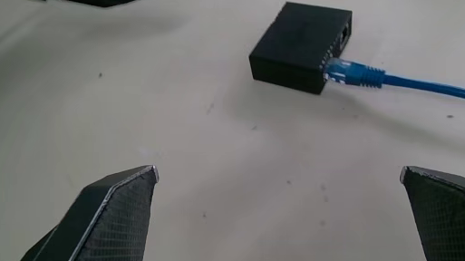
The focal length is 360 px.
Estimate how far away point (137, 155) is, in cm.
20.6
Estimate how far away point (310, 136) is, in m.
0.20
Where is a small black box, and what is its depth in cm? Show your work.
Pixel: (306, 35)
Edges: (264, 35), (339, 54)
Apparent span = √((339 - 264)² + (54 - 35)²) = 77 px
True span ≈ 4.7 cm
Depth = focal length × true span / apparent span = 360 × 4.7 / 77 = 22.0 cm
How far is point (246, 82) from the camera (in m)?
0.23
